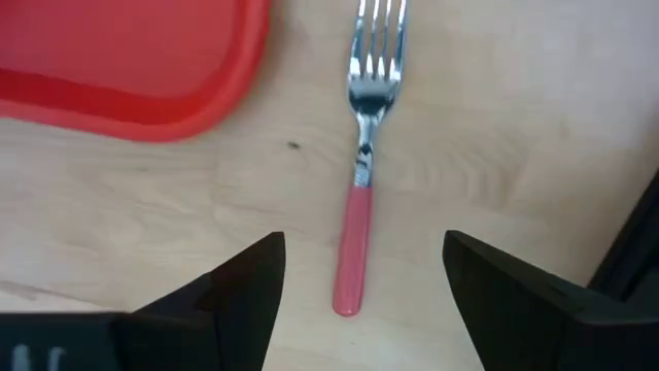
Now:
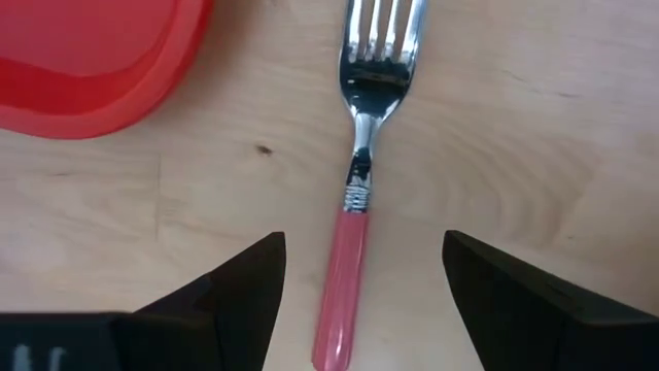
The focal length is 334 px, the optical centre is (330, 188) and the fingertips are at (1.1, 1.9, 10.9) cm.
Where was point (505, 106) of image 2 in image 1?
[464, 106]
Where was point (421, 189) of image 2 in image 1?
[409, 168]
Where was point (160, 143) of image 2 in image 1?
[217, 144]
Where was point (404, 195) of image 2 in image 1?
[397, 173]
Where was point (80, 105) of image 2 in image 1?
[167, 118]
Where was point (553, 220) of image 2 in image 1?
[504, 187]
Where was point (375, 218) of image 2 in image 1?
[376, 192]
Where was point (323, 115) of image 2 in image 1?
[337, 119]
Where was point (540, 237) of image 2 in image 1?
[496, 201]
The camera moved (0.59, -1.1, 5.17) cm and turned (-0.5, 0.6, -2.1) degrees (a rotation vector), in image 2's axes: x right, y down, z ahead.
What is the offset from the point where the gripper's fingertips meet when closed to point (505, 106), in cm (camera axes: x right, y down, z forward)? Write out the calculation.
In image 1: (464, 106)
Lens distortion: small
With the camera's turn undone = (464, 106) rotated by (0.5, -0.6, 2.1) degrees = (463, 108)
Parallax in x = 463 − 505 = -42 px
Pixels from centre = 463 − 330 = 133 px
Depth = (focal length × move right − pixels from centre × move ahead) / parallax = (334 × 0.59 − 133 × 5.17) / (-42) = (197.06 − 687.61) / (-42) = -490.55 / (-42) = 11.7 cm
Right of the camera = (x − centre x) × depth / focal length = (505 − 330) × 11.7 / 334 = 6.1 cm
Down from the camera = (y − centre y) × depth / focal length = (106 − 188) × 11.7 / 334 = -2.9 cm
Offset = (right, down, depth) − fingertips = (6.1, -2.9, 11.7) − (1.1, 1.9, 10.9) = (5.0, -4.8, 0.8) cm
Would the fingertips close on that exact spot? no
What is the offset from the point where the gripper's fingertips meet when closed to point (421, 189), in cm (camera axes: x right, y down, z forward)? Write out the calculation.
In image 1: (409, 168)
Lens distortion: small
With the camera's turn undone = (409, 168) rotated by (0.5, -0.6, 2.1) degrees = (406, 168)
Parallax in y = 168 − 189 = -21 px
Pixels from centre = 168 − 188 = -20 px
Depth = (focal length × move down − pixels from centre × move ahead) / parallax = (334 × (-1.1) − (-20) × 5.17) / (-21) = (-367.4 − (-103.4)) / (-21) = -264 / (-21) = 12.6 cm
Right of the camera = (x − centre x) × depth / focal length = (421 − 330) × 12.6 / 334 = 3.4 cm
Down from the camera = (y − centre y) × depth / focal length = (189 − 188) × 12.6 / 334 = 0.0 cm
Offset = (right, down, depth) − fingertips = (3.4, 0.0, 12.6) − (1.1, 1.9, 10.9) = (2.3, -1.9, 1.7) cm
Would the fingertips close on that exact spot? no
